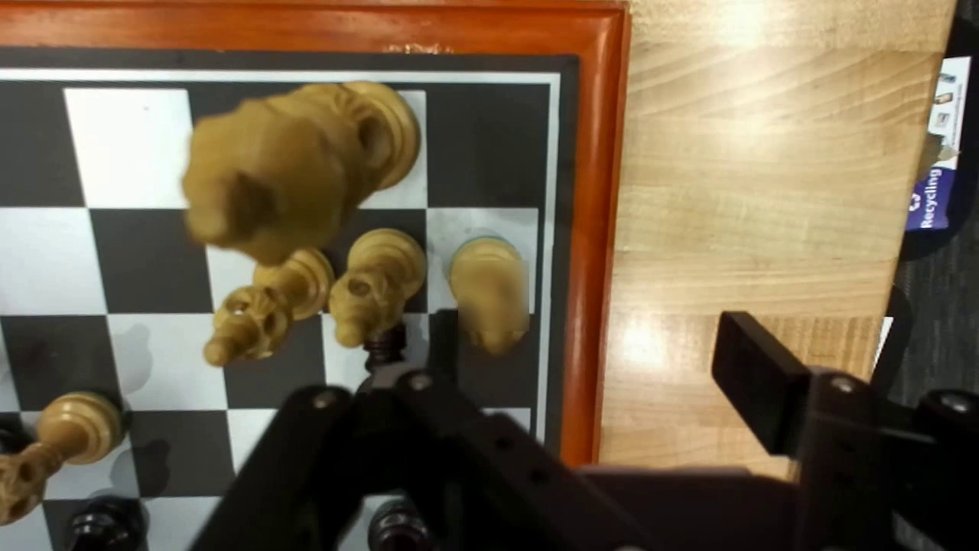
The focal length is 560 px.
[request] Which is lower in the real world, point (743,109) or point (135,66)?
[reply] Point (743,109).
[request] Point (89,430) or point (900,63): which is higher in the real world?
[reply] Point (89,430).
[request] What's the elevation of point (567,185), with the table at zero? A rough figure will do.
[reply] Around 2cm.
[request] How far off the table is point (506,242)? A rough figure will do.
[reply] Around 2cm.
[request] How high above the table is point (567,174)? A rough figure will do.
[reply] Around 2cm.
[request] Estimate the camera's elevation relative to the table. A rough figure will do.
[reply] Around 22cm.
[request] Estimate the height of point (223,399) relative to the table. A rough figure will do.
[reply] Around 2cm.
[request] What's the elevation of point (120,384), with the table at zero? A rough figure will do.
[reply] Around 2cm.
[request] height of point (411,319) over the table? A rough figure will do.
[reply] Around 2cm.
